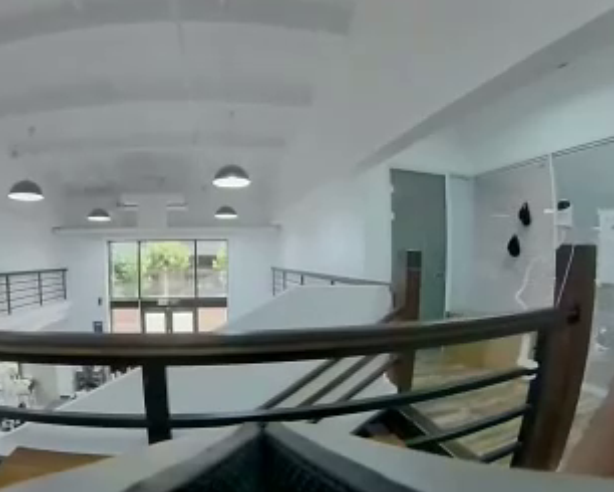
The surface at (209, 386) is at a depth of 208 cm.
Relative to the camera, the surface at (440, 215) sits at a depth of 416 cm.
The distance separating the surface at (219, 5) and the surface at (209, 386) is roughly 361 cm.
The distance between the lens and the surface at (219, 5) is 263 cm.
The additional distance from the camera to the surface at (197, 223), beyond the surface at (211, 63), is 306 cm.
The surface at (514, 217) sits 356 cm from the camera.
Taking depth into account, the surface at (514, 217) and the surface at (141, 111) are 546 cm apart.
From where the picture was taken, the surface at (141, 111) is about 418 cm away.
